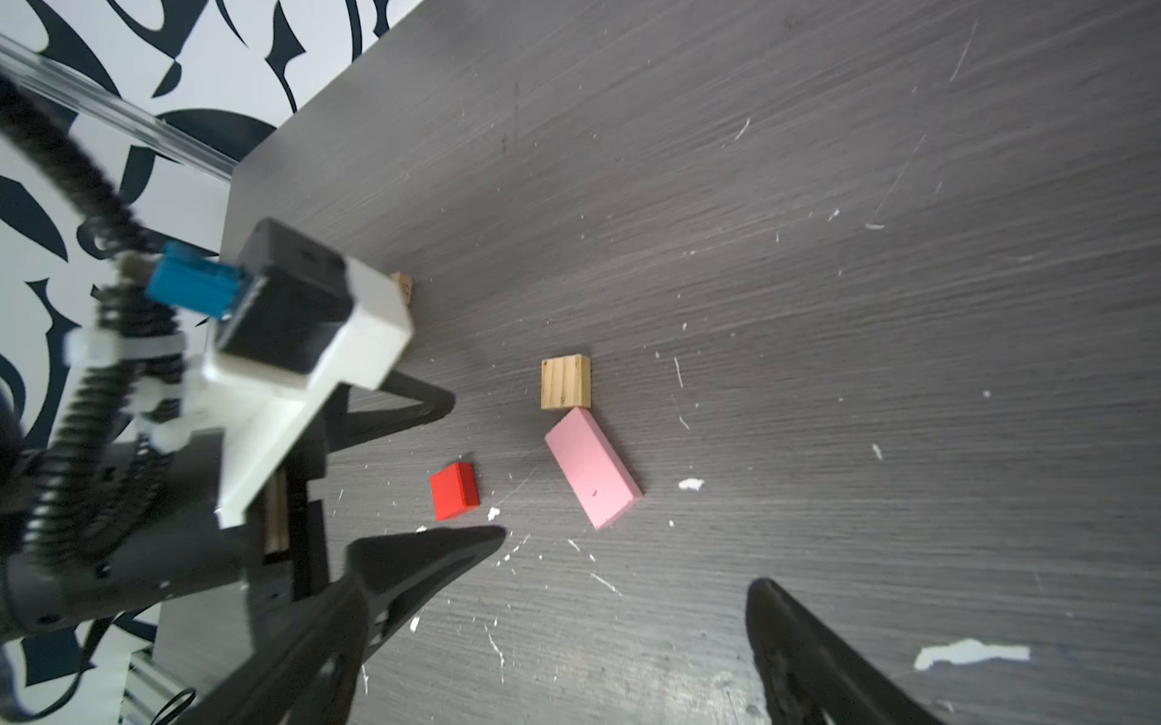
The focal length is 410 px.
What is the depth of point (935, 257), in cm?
17.2
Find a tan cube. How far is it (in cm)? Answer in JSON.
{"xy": [566, 388], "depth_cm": 24.8}
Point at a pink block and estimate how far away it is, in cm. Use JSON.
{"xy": [602, 484], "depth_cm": 22.3}
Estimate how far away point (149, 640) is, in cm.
59.9
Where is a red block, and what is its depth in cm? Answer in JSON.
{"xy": [453, 484], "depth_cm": 28.8}
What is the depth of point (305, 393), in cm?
11.9
